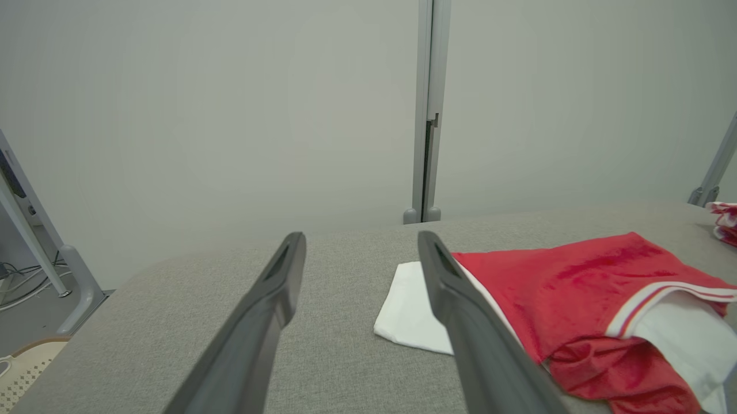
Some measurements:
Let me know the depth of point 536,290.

The distance from the camera to point 536,290 is 264 millimeters.

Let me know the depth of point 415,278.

The distance from the camera to point 415,278 is 337 millimeters.

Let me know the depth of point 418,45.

The distance from the camera to point 418,45 is 644 millimeters.

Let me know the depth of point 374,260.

The distance from the camera to point 374,260 is 401 millimeters.

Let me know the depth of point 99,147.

The distance from the camera to point 99,147 is 642 millimeters.

